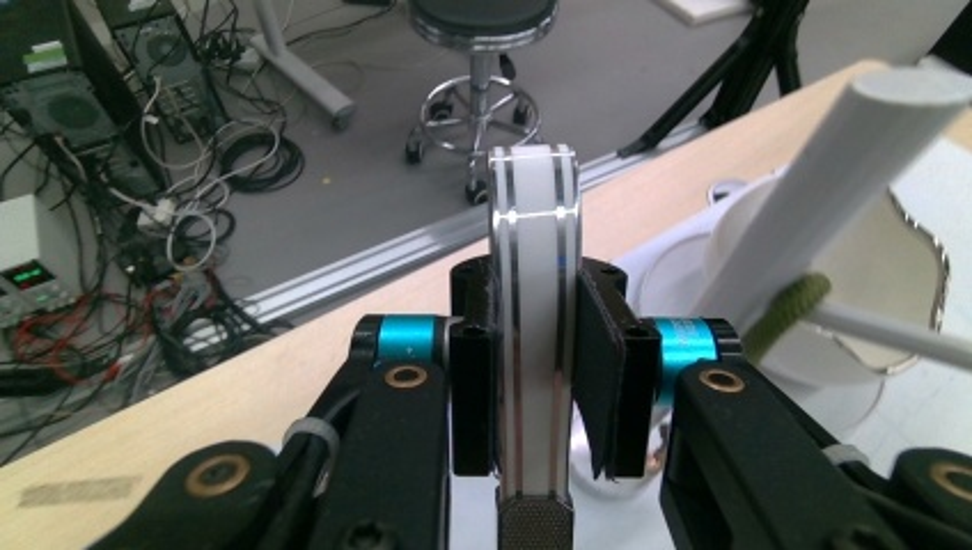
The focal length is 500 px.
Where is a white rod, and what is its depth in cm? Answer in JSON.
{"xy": [899, 104], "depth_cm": 9.9}
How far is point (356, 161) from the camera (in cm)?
137.3
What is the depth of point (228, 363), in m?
0.359
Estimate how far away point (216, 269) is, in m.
1.152
